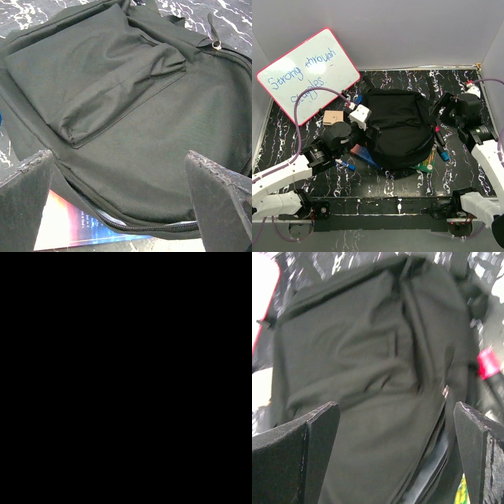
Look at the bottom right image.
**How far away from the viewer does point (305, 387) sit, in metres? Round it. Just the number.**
0.37

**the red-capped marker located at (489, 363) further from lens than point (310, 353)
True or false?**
False.

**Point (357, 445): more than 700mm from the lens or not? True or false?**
False.

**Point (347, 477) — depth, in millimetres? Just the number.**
332

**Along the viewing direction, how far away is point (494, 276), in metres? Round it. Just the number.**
0.31

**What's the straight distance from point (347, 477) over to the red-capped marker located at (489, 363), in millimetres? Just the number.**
256

